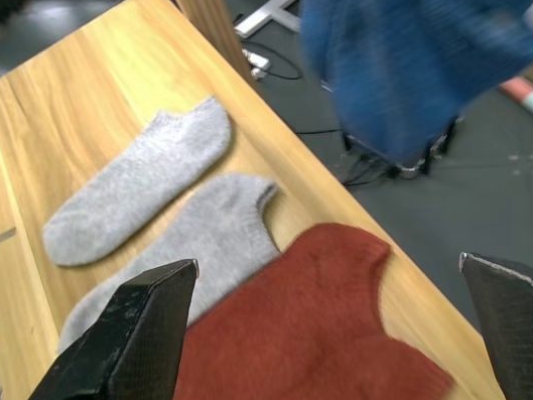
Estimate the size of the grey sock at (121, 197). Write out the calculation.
True size ≈ 18.3 cm
Edges: (55, 261), (221, 104)
Size in pixels = sqrt((221 - 55)^2 + (261 - 104)^2) = 228 px
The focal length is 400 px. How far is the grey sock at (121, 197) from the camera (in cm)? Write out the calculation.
Depth = focal length * true size / size in pixels = 400 * 18.3 / 228 = 32.1 cm
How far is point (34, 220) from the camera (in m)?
0.345
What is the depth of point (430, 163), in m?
1.031
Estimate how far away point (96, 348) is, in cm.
6.4
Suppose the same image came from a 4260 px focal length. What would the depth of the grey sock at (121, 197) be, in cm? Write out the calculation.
Depth = focal length * true size / size in pixels = 4260 * 18.3 / 228 = 341.9 cm
